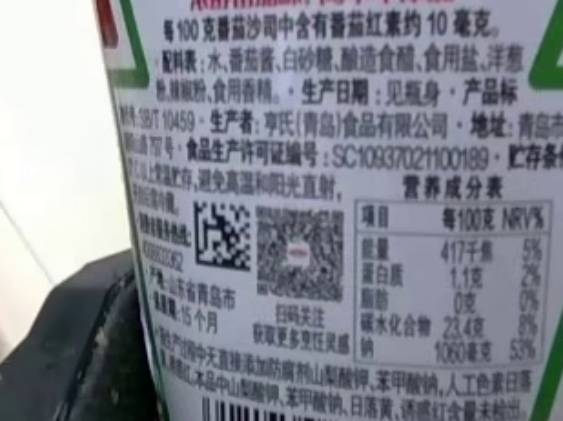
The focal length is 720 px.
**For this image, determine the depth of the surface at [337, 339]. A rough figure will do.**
6cm

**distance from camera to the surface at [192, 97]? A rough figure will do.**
6cm

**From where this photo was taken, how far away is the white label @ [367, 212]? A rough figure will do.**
6cm

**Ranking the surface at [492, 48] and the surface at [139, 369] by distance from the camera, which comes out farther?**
the surface at [139, 369]

